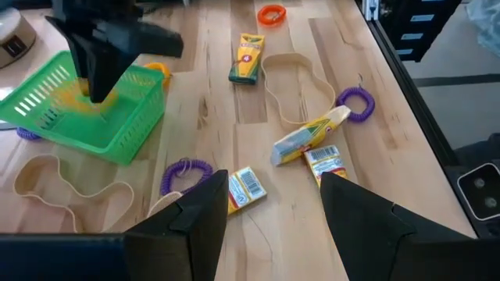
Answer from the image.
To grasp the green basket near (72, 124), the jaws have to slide left.
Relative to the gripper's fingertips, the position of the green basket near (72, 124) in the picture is higher.
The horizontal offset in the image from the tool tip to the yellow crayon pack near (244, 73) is 0.8 in left.
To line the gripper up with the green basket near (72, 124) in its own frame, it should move 9.5 in left and 1.3 in down.
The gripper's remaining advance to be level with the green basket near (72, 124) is 8.4 in.
